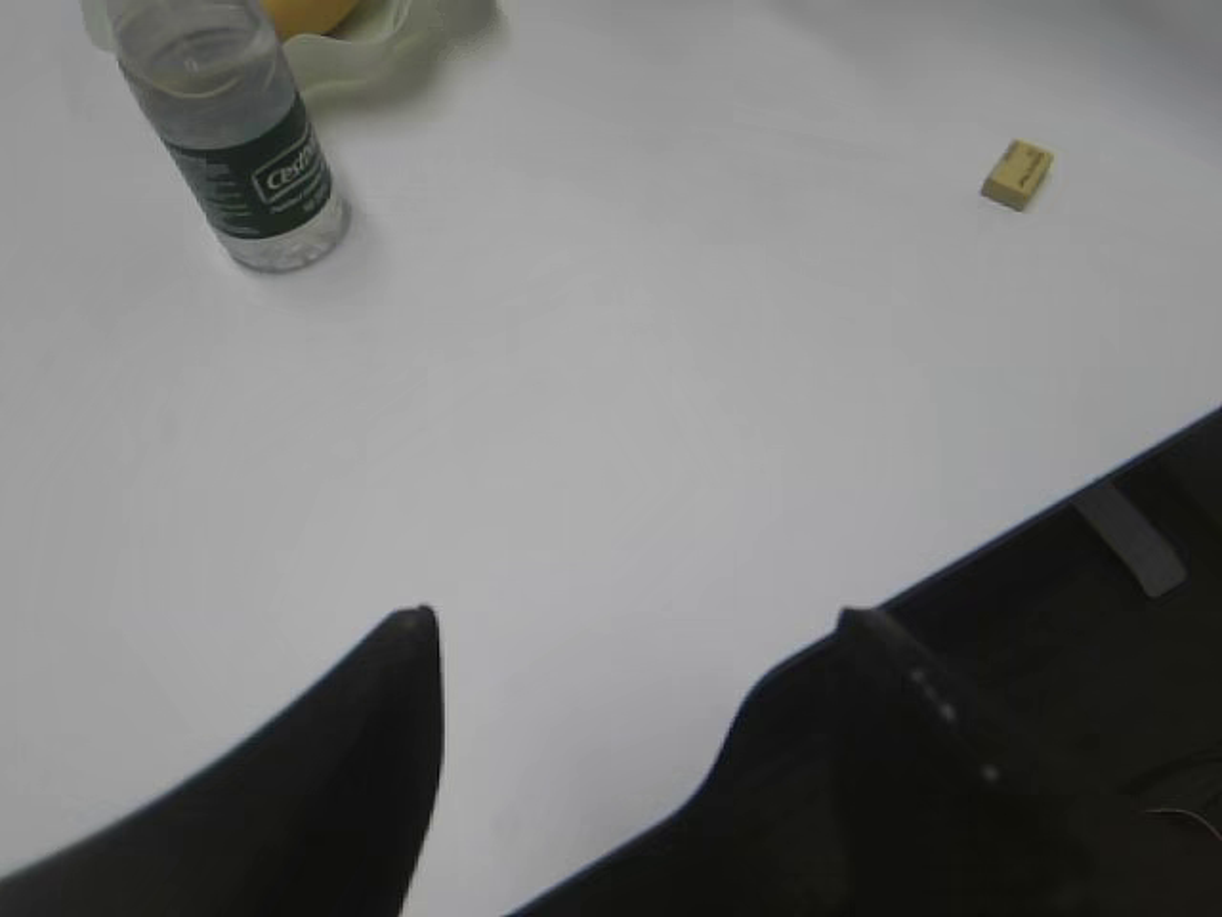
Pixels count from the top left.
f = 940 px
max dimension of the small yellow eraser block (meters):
0.03
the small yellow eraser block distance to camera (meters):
0.44
